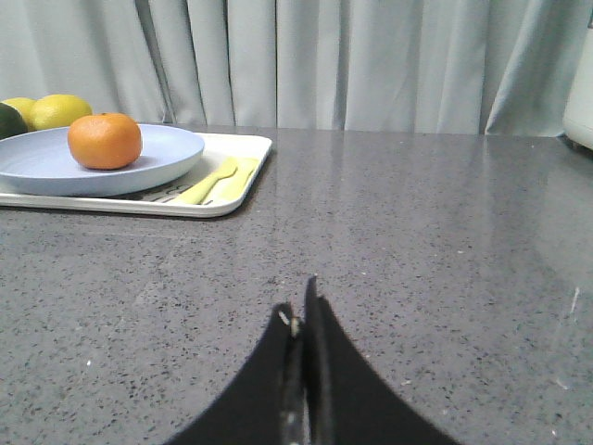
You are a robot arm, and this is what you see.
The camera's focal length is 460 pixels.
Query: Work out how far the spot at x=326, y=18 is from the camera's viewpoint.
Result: About 27.5 inches from the camera.
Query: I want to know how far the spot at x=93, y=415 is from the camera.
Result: The depth is 8.2 inches.
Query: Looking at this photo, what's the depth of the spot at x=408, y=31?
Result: It's about 27.2 inches away.
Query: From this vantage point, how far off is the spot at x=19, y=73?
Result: That's 29.9 inches.
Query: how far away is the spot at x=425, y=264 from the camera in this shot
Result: It's roughly 13.5 inches from the lens.
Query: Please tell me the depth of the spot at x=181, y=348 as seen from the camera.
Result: I'd say 9.9 inches.
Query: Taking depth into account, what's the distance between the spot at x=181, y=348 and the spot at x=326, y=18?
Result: I get 23.2 inches.
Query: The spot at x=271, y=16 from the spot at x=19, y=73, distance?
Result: Estimated: 16.9 inches.
